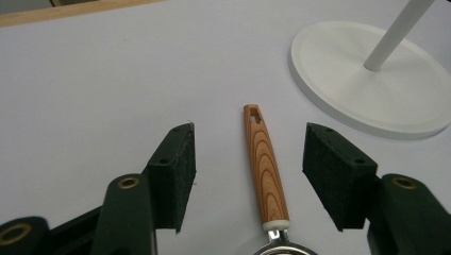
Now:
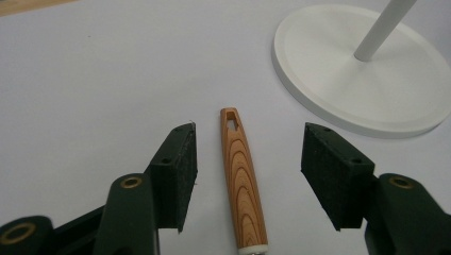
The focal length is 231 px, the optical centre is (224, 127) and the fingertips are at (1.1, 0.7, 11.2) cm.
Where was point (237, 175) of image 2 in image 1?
[261, 160]
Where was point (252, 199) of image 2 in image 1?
[275, 181]
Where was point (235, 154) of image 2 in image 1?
[259, 143]
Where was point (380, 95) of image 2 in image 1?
[388, 100]
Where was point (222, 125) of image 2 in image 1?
[246, 119]
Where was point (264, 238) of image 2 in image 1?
[286, 215]
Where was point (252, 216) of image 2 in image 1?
[276, 195]
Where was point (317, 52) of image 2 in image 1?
[330, 62]
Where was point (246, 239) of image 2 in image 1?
[270, 214]
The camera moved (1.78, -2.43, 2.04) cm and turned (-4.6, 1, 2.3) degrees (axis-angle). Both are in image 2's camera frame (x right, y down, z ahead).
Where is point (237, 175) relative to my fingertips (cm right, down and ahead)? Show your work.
Match in image 1: (261, 160)
Lens distortion: small
Corrected for the turn = (261, 160) rotated by (4.6, -1, -2.3) degrees = (258, 140)
Parallax in y = 140 - 175 = -35 px
Pixels from centre = 140 - 127 = 13 px
Depth = (focal length * move down - pixels from centre * move ahead) / parallax = (231 * (-2.43) - 13 * 2.04) / (-35) = (-561.33 - 26.52) / (-35) = -587.85 / (-35) = 16.8 cm
Right of the camera = (x - centre x) * depth / focal length = (237 - 224) * 16.8 / 231 = 0.9 cm
Down from the camera = (y - centre y) * depth / focal length = (175 - 127) * 16.8 / 231 = 3.5 cm
From the fingertips = (right, down, depth) - fingertips = (0.9, 3.5, 16.8) - (1.1, 0.7, 11.2) = (-0.2, 2.8, 5.6) cm
Would closing now pinch that exact spot? no
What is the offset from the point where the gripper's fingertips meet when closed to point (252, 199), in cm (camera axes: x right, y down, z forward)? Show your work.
Match in image 1: (275, 181)
Lens distortion: small
Corrected for the turn = (275, 181) rotated by (4.6, -1, -2.3) degrees = (272, 160)
Parallax in y = 160 - 199 = -39 px
Pixels from centre = 160 - 127 = 33 px
Depth = (focal length * move down - pixels from centre * move ahead) / parallax = (231 * (-2.43) - 33 * 2.04) / (-39) = (-561.33 - 67.32) / (-39) = -628.65 / (-39) = 16.1 cm
Right of the camera = (x - centre x) * depth / focal length = (252 - 224) * 16.1 / 231 = 2.0 cm
Down from the camera = (y - centre y) * depth / focal length = (199 - 127) * 16.1 / 231 = 5.0 cm
From the fingertips = (right, down, depth) - fingertips = (2.0, 5.0, 16.1) - (1.1, 0.7, 11.2) = (0.9, 4.3, 4.9) cm
Would closing now pinch that exact spot? no
